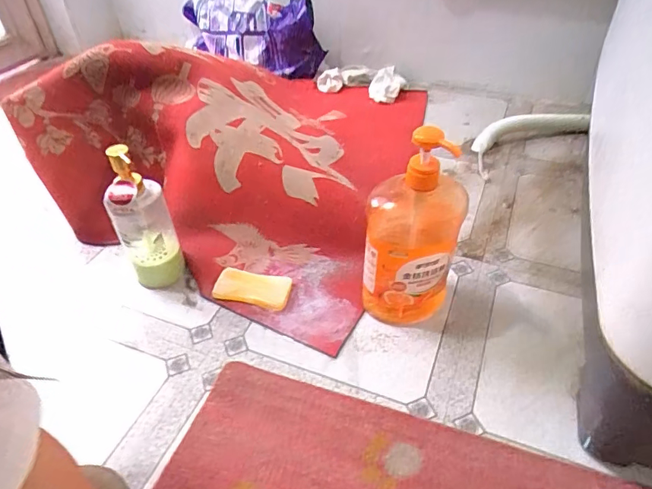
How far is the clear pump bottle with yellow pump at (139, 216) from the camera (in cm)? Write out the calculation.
Edge pixels: (116, 143), (164, 288)
Actual span ≈ 20.9 cm
Span in pixels = √((164 - 116)² + (288 - 143)²) = 153 px
Focal length ≈ 470 px
Depth = focal length · actual span / span in pixels = 470 · 20.9 / 153 = 64.2 cm
